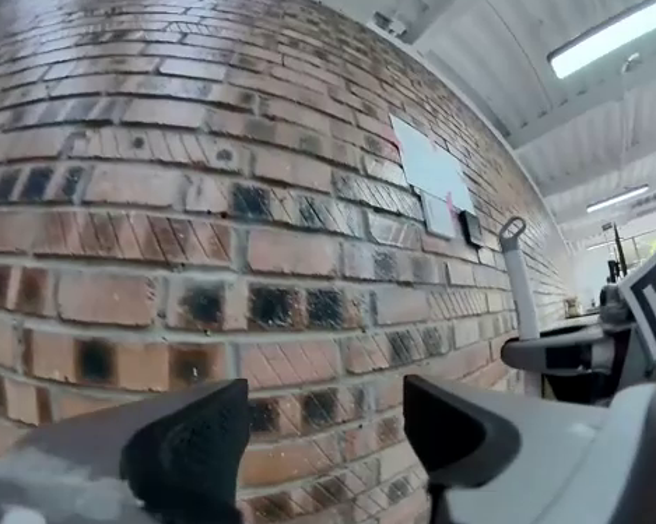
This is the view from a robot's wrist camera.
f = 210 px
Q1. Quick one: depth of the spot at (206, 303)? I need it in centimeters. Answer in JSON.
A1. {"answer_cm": 18.9}

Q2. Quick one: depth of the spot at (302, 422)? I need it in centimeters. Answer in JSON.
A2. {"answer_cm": 19.8}

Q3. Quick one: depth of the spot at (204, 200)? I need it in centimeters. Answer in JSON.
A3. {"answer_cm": 21.3}

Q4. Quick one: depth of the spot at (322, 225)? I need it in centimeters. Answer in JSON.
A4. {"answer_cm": 27.7}

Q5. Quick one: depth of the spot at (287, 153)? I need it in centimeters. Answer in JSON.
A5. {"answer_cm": 28.1}

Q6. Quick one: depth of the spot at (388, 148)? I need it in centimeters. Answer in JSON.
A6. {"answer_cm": 40.2}

